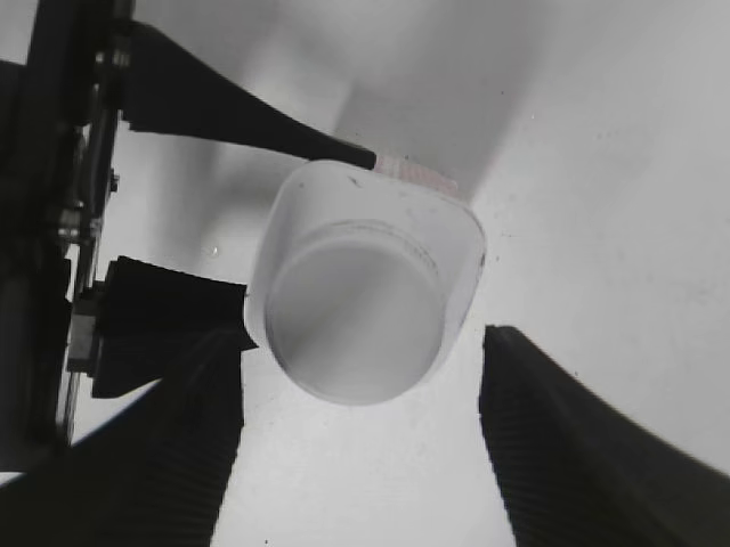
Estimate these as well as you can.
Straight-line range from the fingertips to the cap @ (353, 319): 1.2 cm.
